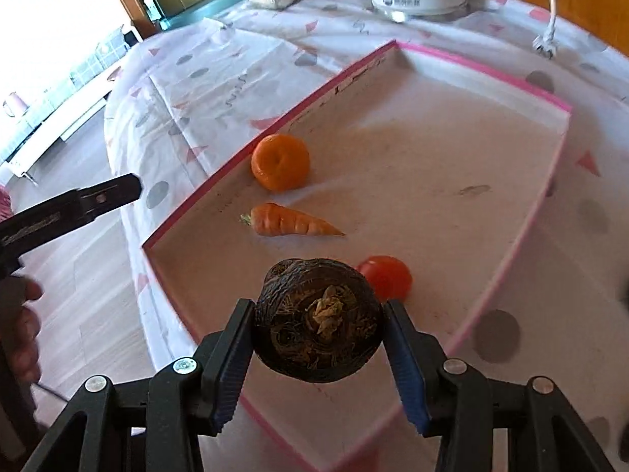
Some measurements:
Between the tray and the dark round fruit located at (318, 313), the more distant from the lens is the tray.
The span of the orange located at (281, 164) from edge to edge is 4.0 cm.
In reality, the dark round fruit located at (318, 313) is 4.4 cm wide.
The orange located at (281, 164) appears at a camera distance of 20.5 cm.
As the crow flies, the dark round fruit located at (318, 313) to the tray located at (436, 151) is 16.9 cm.
